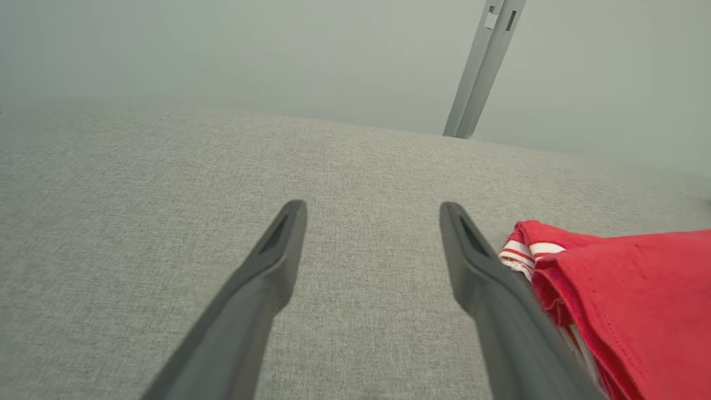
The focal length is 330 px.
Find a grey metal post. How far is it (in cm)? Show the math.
Pixel: (497, 14)
Edges: (473, 40), (505, 52)
Size in the image = √((505 − 473)² + (52 − 40)²) = 34 px
True size ≈ 6.9 cm
Distance from the camera = focal length × true size / size in the image = 330 × 6.9 / 34 = 67.0 cm
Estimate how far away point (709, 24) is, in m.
0.62
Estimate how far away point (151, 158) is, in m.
0.28
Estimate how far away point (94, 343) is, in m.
0.15
